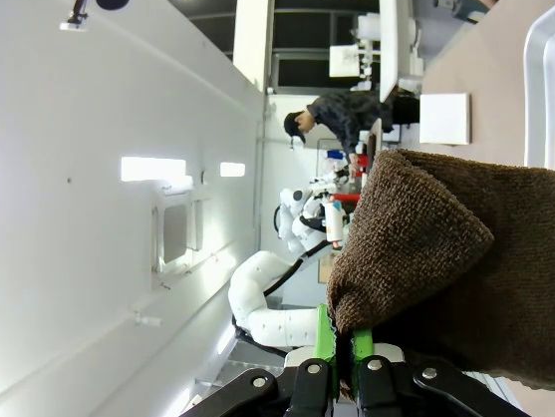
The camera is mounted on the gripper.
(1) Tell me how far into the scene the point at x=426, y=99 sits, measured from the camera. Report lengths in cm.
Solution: 70.9 cm
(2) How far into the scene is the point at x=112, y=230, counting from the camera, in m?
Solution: 2.340 m
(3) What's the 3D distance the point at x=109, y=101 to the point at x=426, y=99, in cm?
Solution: 213.2 cm
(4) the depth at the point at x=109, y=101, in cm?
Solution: 219.8 cm
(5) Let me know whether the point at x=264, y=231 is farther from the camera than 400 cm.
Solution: yes
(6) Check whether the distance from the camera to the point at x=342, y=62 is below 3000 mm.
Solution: no
